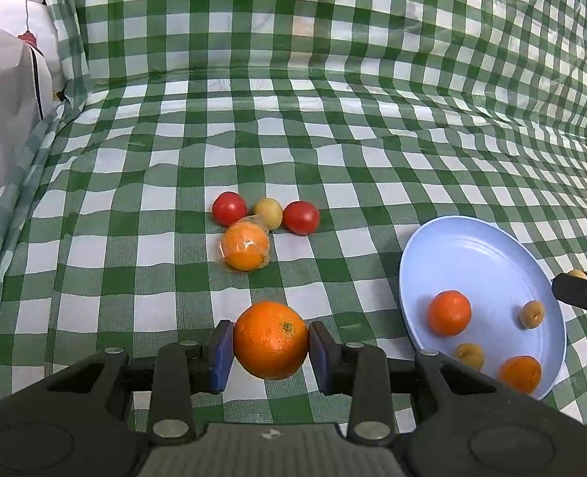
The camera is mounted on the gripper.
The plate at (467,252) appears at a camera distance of 32.5 cm.
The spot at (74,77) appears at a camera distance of 35.4 cm.
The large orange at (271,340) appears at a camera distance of 13.2 cm.
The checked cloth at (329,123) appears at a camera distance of 43.6 cm.
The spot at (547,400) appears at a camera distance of 23.5 cm.
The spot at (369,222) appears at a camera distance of 33.9 cm.
